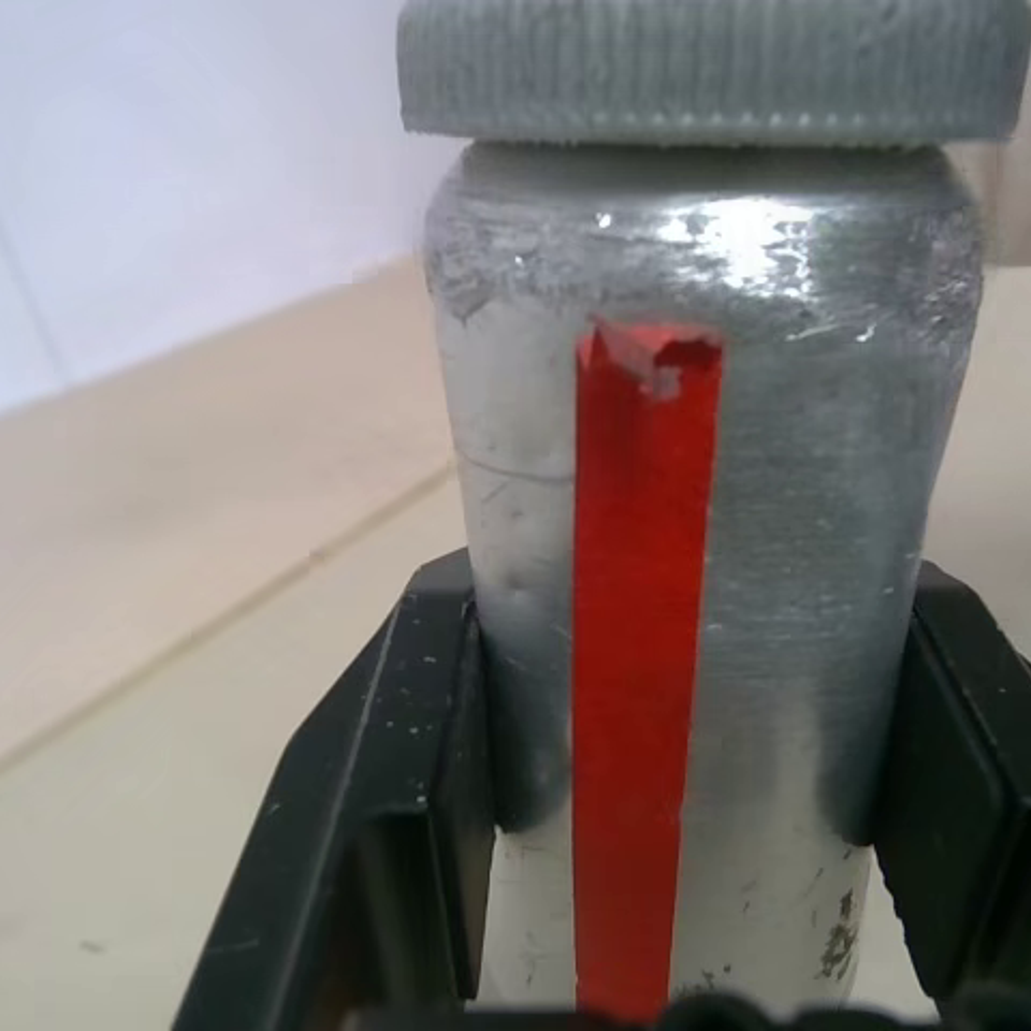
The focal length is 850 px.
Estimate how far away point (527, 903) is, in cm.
8.6
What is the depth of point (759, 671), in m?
0.065
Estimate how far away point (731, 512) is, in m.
0.060
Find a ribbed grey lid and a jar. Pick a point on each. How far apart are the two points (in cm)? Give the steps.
Ribbed grey lid: pixel (712, 63), depth ≈ 5.3 cm
Jar: pixel (757, 430), depth ≈ 5.9 cm
Offset across the image ≈ 2.3 cm
Depth offset = 5.9 − 5.3 = 0.6 cm
Distance = √(offset across the image² + depth offset²) = √(2.3² + 0.6²) = 2.4 cm
